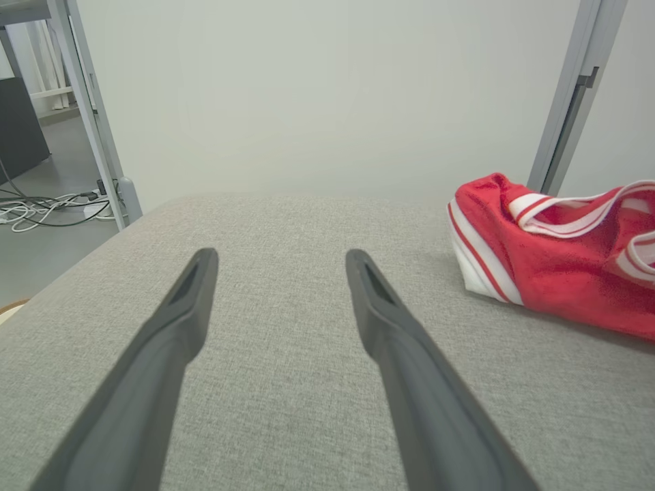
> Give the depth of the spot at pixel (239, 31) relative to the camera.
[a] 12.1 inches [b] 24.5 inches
b
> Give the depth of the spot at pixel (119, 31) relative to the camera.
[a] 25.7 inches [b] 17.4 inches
a
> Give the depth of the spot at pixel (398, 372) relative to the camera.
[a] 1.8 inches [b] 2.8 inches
b
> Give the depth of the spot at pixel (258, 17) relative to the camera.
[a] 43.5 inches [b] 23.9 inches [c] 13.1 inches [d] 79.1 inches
b
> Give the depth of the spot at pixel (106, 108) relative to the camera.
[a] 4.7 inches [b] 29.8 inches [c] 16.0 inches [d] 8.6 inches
b
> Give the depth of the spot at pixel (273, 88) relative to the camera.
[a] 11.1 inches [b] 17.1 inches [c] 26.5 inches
c
